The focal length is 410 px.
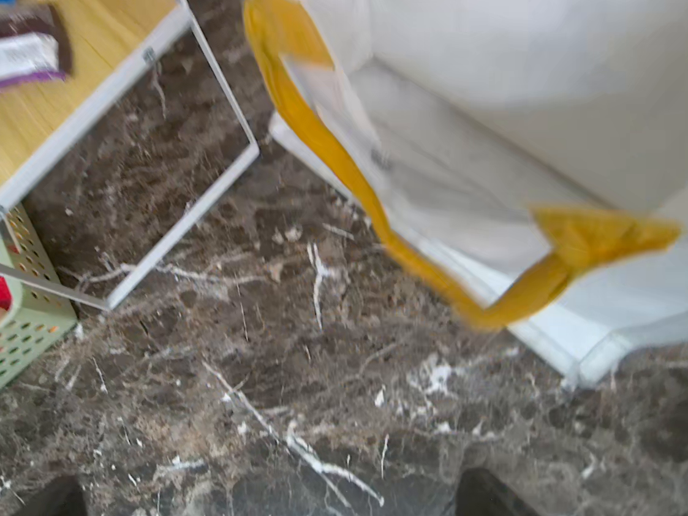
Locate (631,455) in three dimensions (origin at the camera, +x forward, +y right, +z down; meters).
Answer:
(0.312, 0.187, 0.123)

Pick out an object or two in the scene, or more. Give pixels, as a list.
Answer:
- yellow handle (322, 135)

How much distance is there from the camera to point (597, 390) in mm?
324

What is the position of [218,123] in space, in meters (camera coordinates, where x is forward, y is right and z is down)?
(0.403, -0.129, -0.128)

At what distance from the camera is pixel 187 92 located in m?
0.416

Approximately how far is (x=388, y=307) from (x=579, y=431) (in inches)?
5.87

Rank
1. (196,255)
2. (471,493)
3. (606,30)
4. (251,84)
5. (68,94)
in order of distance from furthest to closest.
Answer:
(251,84) > (196,255) > (606,30) > (68,94) > (471,493)

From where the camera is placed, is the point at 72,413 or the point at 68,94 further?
the point at 72,413

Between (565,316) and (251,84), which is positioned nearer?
(565,316)

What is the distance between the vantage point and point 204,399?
1.090 ft

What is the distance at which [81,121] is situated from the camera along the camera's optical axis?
22.6 cm

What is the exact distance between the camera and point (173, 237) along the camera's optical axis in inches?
14.66

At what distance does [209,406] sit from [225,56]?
333mm

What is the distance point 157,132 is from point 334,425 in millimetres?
321

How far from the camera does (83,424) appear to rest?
0.331 metres

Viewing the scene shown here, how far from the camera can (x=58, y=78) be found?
22.0cm

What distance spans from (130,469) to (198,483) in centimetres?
6.3

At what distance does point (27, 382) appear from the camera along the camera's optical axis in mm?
344
